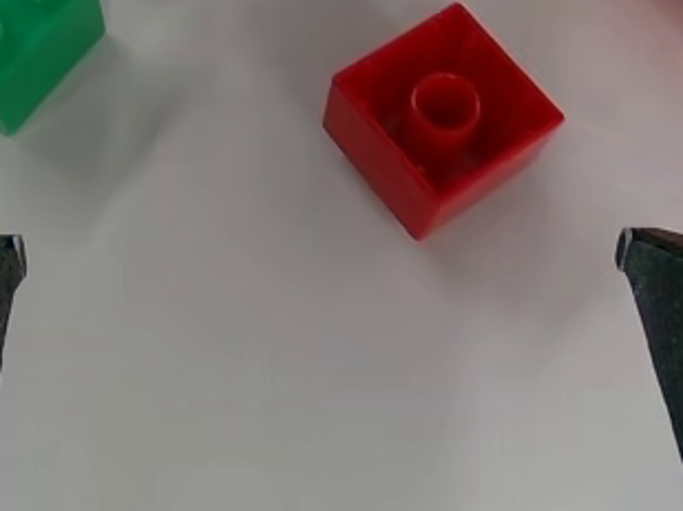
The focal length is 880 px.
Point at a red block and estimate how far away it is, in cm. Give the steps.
Pixel: (438, 118)
Opposite edges: (362, 175), (509, 58)
Apparent size = sqrt((509 - 362)^2 + (175 - 58)^2) = 188 px
Real size: about 3.6 cm
Distance = focal length * real size / apparent size = 880 * 3.6 / 188 = 16.9 cm
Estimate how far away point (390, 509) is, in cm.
16.0
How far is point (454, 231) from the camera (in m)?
0.177
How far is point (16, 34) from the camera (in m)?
0.164
